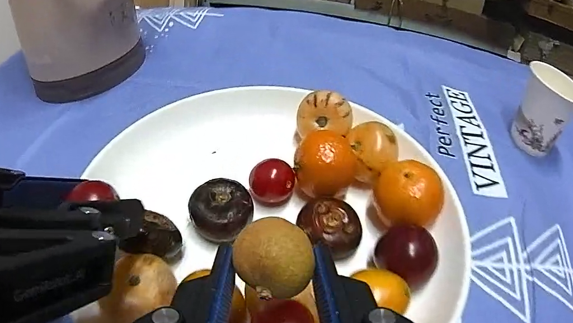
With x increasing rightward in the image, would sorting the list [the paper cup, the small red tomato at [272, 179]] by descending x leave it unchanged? yes
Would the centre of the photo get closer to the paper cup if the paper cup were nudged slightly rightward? no
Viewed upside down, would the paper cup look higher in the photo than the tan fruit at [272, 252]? no
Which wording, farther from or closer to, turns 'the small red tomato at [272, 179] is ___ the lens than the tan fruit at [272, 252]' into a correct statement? farther from
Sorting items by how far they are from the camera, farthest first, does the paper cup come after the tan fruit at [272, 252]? no
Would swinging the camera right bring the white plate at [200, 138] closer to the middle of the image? no
